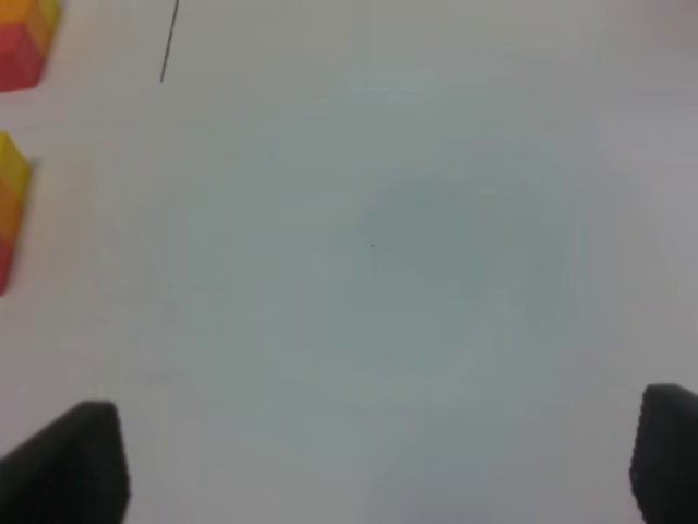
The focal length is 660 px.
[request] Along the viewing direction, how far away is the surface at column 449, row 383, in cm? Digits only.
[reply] 38.2
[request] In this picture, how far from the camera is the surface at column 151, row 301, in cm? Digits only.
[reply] 42.9
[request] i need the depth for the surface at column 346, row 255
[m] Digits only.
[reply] 0.444
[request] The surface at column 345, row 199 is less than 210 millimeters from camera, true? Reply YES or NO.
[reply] NO
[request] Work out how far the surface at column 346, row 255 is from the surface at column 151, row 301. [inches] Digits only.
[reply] 5.1
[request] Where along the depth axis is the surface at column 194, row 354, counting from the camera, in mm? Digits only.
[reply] 404
